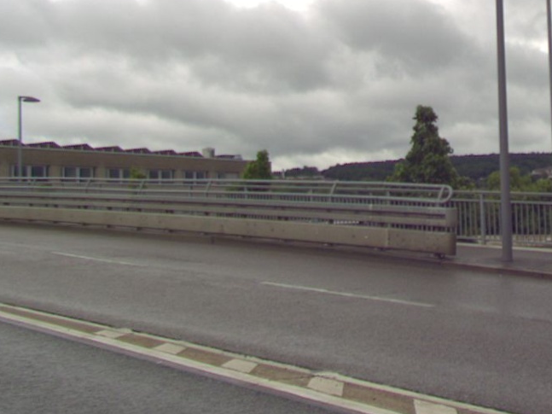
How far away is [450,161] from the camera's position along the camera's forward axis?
1770 centimetres

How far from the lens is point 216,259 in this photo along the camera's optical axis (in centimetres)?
1545

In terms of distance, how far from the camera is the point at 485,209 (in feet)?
51.5

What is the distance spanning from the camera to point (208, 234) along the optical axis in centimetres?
1889

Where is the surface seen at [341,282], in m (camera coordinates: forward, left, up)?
(11.98, -0.94, -1.01)

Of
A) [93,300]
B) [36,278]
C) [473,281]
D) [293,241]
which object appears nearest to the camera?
[93,300]

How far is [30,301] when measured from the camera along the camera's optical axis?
420 inches

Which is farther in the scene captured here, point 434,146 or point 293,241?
point 434,146

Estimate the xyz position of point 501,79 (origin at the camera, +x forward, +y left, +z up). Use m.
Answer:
(13.18, -3.60, 1.98)

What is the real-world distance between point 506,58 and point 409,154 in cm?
521

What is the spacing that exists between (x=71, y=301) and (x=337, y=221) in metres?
6.17

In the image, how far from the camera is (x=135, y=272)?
13794 millimetres

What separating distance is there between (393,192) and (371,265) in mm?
3824

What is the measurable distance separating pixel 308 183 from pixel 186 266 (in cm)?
331

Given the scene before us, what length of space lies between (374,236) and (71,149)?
236ft

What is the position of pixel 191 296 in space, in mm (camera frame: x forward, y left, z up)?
(10827, 969, -1051)

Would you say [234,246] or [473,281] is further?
[234,246]

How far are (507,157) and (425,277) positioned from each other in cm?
244

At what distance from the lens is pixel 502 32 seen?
13.2 meters

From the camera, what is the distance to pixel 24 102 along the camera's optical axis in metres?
35.3

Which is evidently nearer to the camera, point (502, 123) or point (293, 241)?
point (502, 123)

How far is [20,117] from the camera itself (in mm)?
35222

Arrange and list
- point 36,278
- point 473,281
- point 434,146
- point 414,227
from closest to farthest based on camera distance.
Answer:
point 473,281
point 36,278
point 414,227
point 434,146
